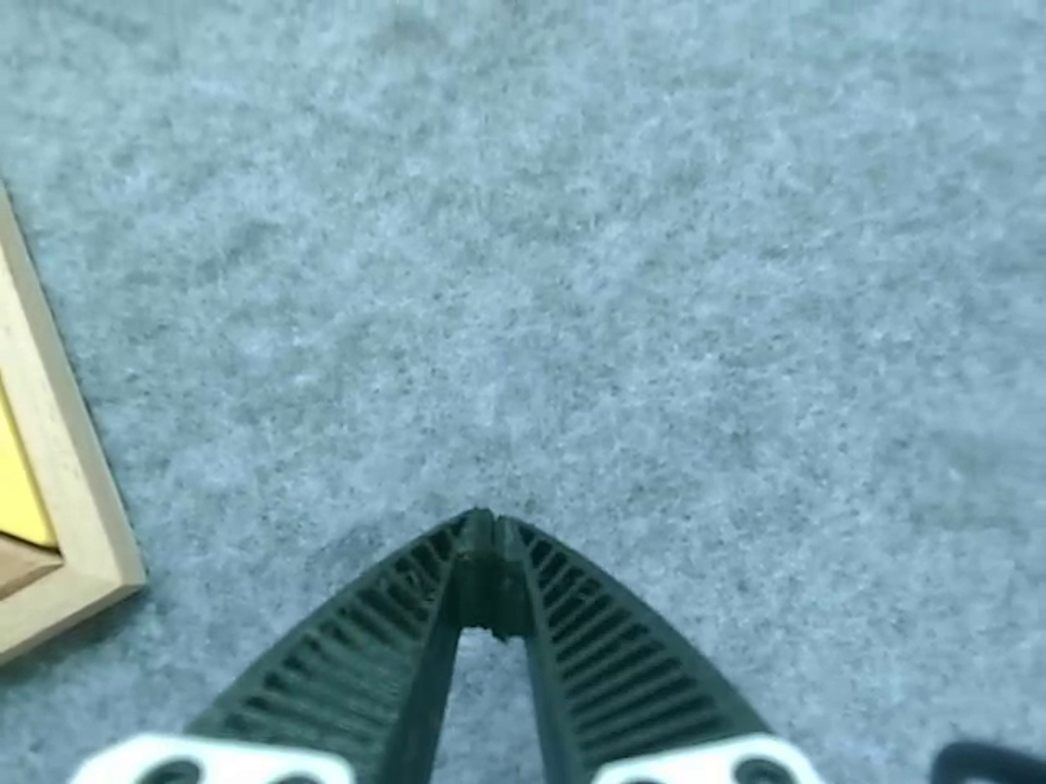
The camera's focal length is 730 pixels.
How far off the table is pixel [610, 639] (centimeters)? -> 4.0 centimetres
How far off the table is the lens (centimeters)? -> 14.1 centimetres
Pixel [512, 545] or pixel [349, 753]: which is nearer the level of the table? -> Pixel [512, 545]
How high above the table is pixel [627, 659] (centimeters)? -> 4.2 centimetres
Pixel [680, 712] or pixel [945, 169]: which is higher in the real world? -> Pixel [680, 712]
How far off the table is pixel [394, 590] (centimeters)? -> 3.5 centimetres
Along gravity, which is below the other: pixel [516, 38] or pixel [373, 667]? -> Pixel [516, 38]
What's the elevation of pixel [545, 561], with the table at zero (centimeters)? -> 2.6 centimetres
